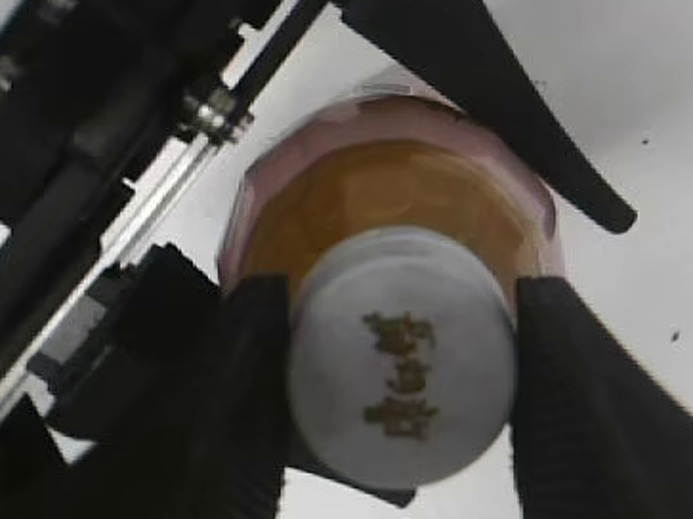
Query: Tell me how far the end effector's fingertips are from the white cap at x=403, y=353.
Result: approximately 1 centimetre
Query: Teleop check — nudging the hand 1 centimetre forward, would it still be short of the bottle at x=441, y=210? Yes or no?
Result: yes
